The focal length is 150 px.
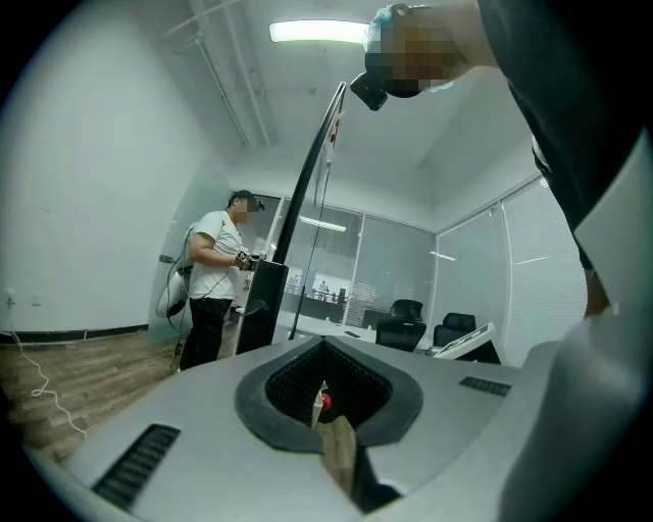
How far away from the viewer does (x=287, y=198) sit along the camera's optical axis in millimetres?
2382

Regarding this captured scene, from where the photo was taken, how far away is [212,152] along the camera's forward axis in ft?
5.920

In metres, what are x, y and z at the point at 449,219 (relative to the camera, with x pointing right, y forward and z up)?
(1.976, 2.017, 0.656)

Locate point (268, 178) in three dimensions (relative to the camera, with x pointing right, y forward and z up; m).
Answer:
(-0.990, 2.438, 1.447)

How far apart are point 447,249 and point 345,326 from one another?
6.239 ft

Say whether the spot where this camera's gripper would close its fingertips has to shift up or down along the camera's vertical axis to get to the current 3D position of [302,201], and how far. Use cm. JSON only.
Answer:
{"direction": "up", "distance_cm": 14.3}

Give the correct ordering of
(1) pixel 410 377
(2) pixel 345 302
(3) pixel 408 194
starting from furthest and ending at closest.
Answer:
(3) pixel 408 194 → (2) pixel 345 302 → (1) pixel 410 377

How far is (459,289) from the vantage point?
63.27 inches

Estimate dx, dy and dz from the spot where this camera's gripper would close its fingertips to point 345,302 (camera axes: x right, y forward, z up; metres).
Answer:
(0.265, 1.917, -0.509)

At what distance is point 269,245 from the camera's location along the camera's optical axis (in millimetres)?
2283

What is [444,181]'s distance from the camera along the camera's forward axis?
2.202 metres

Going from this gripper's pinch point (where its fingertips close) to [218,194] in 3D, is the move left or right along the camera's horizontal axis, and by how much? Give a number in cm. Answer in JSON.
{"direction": "left", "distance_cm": 183.9}

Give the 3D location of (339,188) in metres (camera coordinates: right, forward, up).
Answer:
(0.228, 2.341, 1.177)

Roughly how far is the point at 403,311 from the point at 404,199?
1965 millimetres

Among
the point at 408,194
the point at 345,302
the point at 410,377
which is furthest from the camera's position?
the point at 408,194

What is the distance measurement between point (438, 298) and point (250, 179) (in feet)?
12.005

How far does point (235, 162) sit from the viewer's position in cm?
242.3

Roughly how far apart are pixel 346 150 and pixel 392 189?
1.143m

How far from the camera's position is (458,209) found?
185.5 centimetres

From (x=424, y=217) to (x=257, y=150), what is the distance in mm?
3416

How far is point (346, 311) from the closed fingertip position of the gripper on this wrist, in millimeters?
2018

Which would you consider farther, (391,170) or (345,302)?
(391,170)

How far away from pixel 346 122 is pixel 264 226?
2265mm

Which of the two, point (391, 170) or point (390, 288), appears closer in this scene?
point (390, 288)

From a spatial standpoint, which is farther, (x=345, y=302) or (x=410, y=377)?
(x=345, y=302)

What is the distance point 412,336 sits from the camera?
1.241 meters

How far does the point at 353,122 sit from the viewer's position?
2041 millimetres
